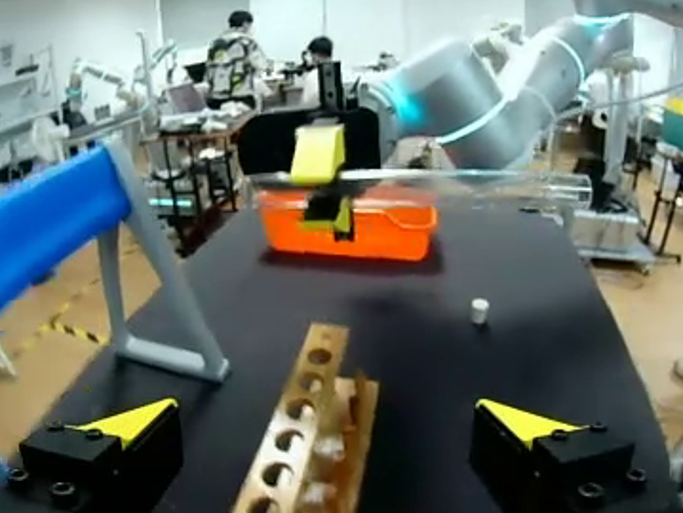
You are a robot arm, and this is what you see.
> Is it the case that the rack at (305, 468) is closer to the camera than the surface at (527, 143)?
Yes
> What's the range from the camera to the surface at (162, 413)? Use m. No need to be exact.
0.09 m
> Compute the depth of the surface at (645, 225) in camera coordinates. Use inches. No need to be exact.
92 in
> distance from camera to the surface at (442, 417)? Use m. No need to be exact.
0.38 m
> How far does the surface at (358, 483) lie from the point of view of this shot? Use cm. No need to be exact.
31 cm
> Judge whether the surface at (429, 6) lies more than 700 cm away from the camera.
No
